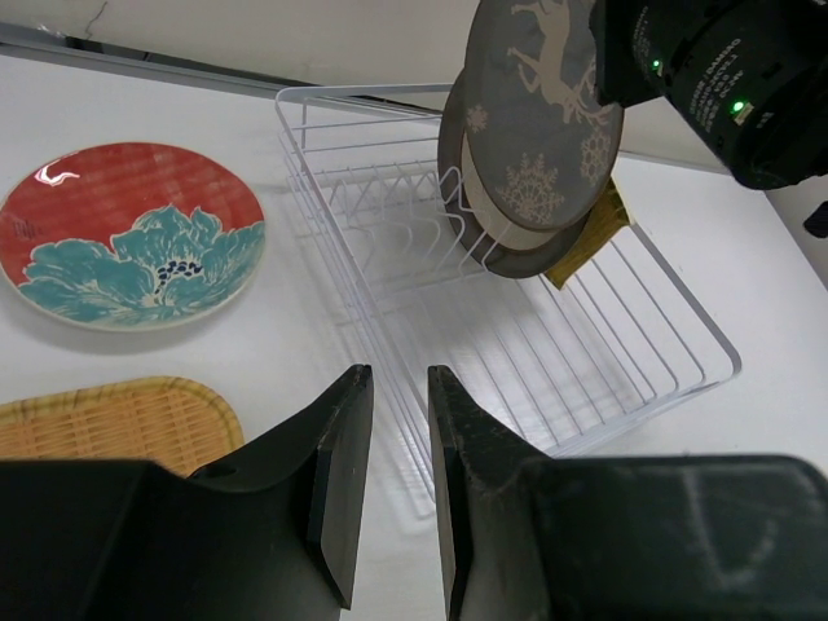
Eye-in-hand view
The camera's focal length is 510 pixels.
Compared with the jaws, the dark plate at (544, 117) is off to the right.
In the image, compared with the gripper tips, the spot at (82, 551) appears lower.
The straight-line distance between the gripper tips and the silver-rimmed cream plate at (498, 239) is 35.8 centimeters.
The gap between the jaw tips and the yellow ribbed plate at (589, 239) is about 38.4 centimeters.
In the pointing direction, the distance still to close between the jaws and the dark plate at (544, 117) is 31.0 centimeters.
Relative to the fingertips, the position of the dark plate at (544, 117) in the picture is higher.
